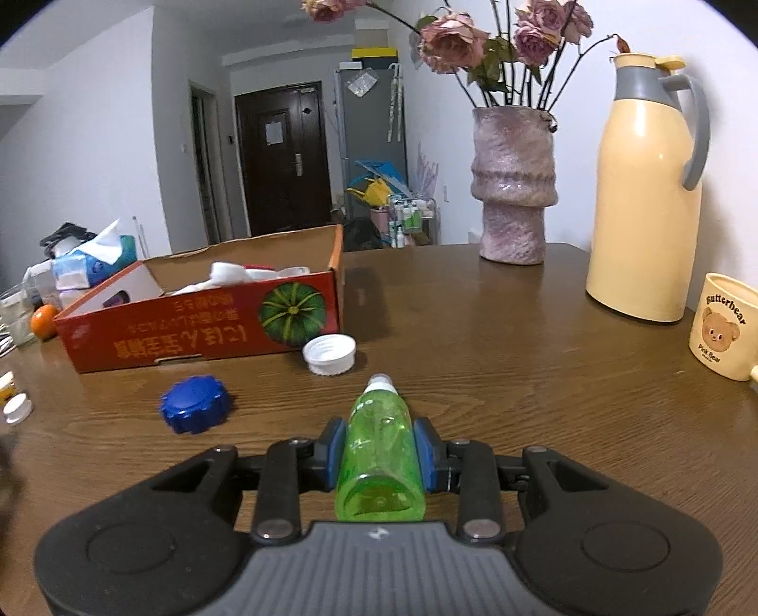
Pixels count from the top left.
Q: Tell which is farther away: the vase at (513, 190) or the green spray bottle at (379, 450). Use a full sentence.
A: Out of the vase at (513, 190) and the green spray bottle at (379, 450), the one further from the camera is the vase.
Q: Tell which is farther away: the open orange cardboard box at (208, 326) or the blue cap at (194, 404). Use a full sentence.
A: Out of the open orange cardboard box at (208, 326) and the blue cap at (194, 404), the one further from the camera is the open orange cardboard box.
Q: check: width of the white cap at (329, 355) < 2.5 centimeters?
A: nope
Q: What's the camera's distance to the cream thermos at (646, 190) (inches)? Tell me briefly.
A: The cream thermos at (646, 190) sits 10.2 inches from the camera.
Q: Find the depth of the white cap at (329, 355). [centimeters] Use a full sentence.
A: The distance from the camera to the white cap at (329, 355) is 27.1 centimeters.
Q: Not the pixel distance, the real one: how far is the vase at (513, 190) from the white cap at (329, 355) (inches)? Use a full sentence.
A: Taking depth into account, the vase at (513, 190) and the white cap at (329, 355) are 14.0 inches apart.
